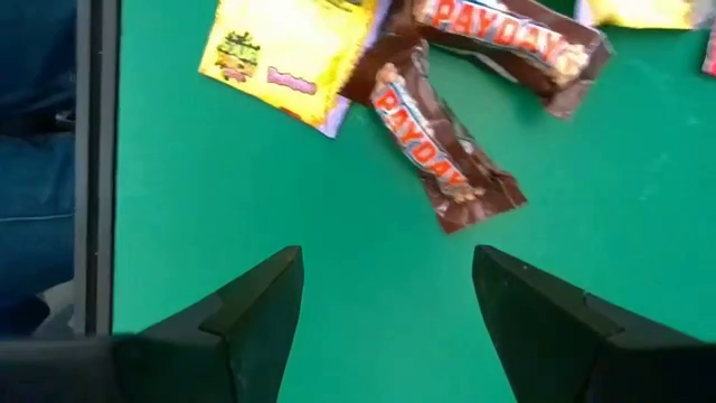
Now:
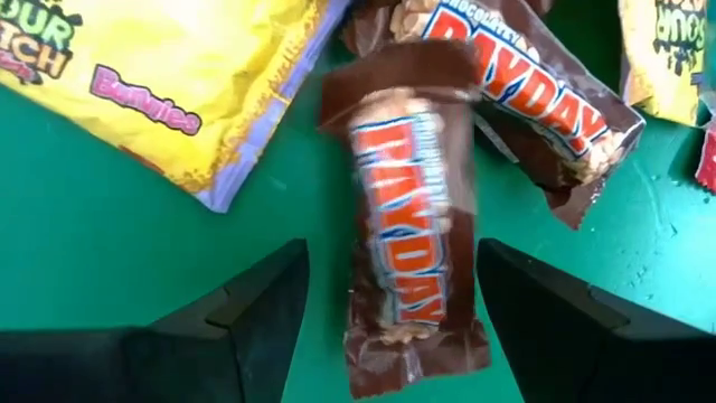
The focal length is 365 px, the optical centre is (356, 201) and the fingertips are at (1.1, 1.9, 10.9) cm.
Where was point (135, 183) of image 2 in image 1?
[288, 127]
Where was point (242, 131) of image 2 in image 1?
[338, 90]
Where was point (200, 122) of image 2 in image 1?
[316, 87]
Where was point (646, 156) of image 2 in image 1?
[652, 60]
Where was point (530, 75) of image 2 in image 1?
[501, 20]
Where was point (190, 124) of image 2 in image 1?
[311, 89]
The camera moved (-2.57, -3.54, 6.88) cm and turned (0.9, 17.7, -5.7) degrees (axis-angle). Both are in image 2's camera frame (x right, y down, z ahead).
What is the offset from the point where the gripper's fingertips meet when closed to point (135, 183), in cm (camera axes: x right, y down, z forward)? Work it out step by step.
Match in image 1: (288, 127)
Lens distortion: small
Without the rotation = (288, 127) rotated by (-0.9, -17.7, 5.7) degrees = (169, 112)
Disparity in y = 112 - 183 = -71 px
Pixels from centre = 112 - 201 = -89 px
Depth = (focal length * move down - pixels from centre * move ahead) / disparity = (365 * (-3.54) - (-89) * 6.88) / (-71) = (-1292.1 - (-612.32)) / (-71) = -679.78 / (-71) = 9.6 cm
Right of the camera = (x - centre x) * depth / focal length = (135 - 356) * 9.6 / 365 = -5.8 cm
Down from the camera = (y - centre y) * depth / focal length = (183 - 201) * 9.6 / 365 = -0.5 cm
From the fingertips = (right, down, depth) - fingertips = (-5.8, -0.5, 9.6) - (1.1, 1.9, 10.9) = (-6.9, -2.4, -1.3) cm
Between the fingers? no
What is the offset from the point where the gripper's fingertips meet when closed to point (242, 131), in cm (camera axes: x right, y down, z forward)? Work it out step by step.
Match in image 1: (338, 90)
Lens distortion: small
Without the rotation = (338, 90) rotated by (-0.9, -17.7, 5.7) degrees = (232, 83)
Disparity in y = 83 - 131 = -48 px
Pixels from centre = 83 - 201 = -118 px
Depth = (focal length * move down - pixels from centre * move ahead) / disparity = (365 * (-3.54) - (-118) * 6.88) / (-48) = (-1292.1 - (-811.84)) / (-48) = -480.26 / (-48) = 10.0 cm
Right of the camera = (x - centre x) * depth / focal length = (242 - 356) * 10.0 / 365 = -3.1 cm
Down from the camera = (y - centre y) * depth / focal length = (131 - 201) * 10.0 / 365 = -1.9 cm
From the fingertips = (right, down, depth) - fingertips = (-3.1, -1.9, 10.0) - (1.1, 1.9, 10.9) = (-4.2, -3.8, -0.9) cm
Between the fingers? no
